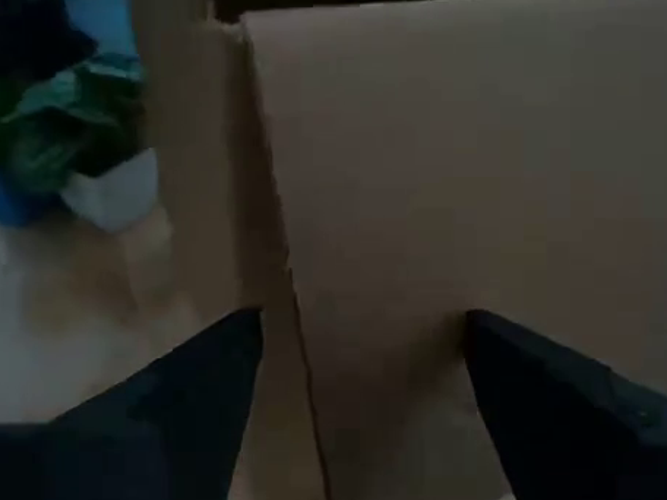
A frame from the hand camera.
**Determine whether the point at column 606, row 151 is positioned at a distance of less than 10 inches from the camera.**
yes

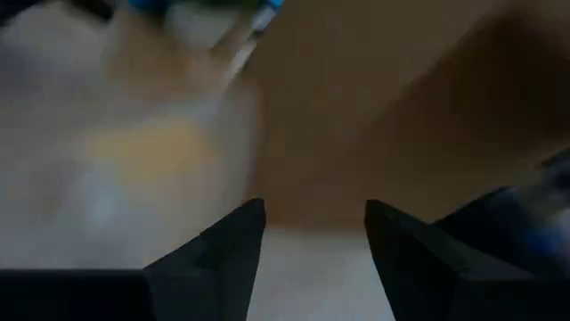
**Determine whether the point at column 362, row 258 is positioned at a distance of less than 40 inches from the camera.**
yes

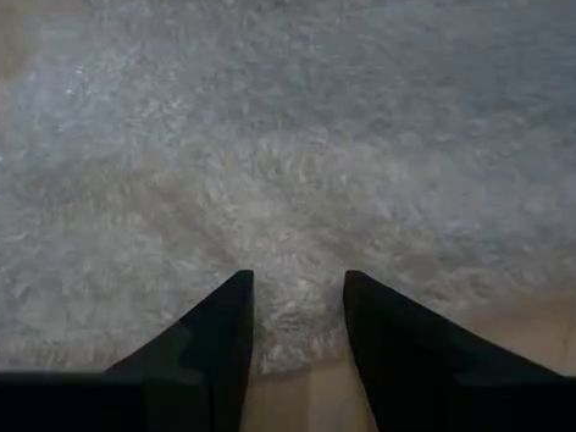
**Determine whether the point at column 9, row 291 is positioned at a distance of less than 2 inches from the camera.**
no

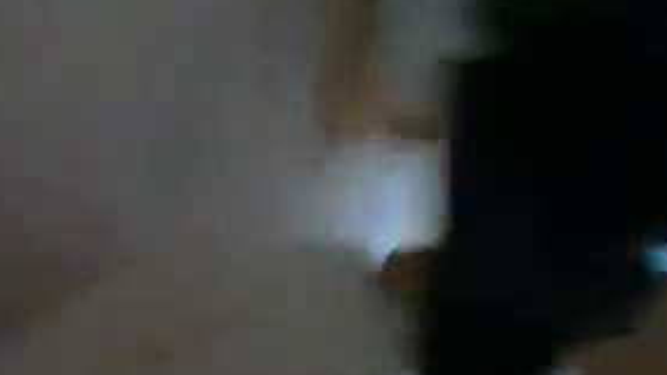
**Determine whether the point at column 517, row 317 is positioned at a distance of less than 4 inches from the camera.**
no

